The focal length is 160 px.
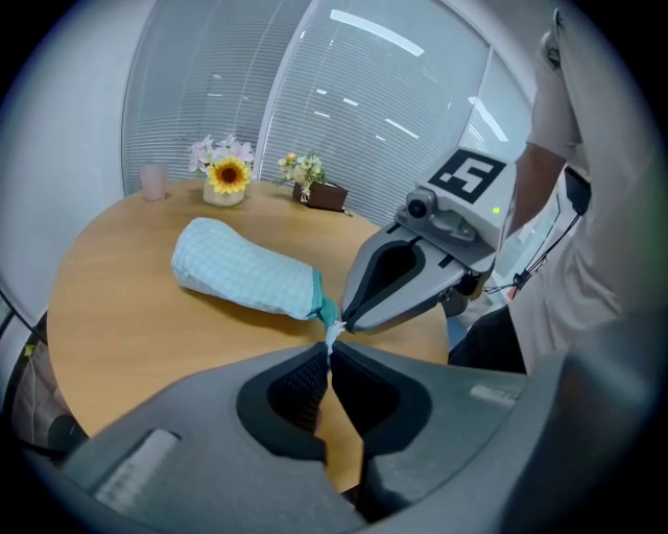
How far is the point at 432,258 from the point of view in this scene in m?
0.116

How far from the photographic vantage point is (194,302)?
0.161m

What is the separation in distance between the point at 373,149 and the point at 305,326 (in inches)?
37.86

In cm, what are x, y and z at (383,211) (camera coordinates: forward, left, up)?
(99.7, -33.5, 36.1)

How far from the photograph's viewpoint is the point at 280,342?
0.171 m

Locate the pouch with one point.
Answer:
(244, 273)

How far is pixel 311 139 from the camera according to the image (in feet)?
2.302

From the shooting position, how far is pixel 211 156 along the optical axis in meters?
0.278

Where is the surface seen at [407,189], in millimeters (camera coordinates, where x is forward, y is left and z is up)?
(916, -483, 495)

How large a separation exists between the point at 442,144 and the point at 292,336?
126.7 centimetres

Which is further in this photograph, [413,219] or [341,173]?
[341,173]

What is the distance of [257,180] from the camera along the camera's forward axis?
728 mm

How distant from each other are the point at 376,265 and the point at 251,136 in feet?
3.205

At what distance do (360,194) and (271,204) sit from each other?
1.985 feet

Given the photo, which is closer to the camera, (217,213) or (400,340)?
(400,340)

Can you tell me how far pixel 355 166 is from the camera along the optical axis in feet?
2.668

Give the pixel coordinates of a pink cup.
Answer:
(154, 178)

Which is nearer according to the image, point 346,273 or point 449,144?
point 346,273

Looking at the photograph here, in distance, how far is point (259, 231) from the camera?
1.136 ft
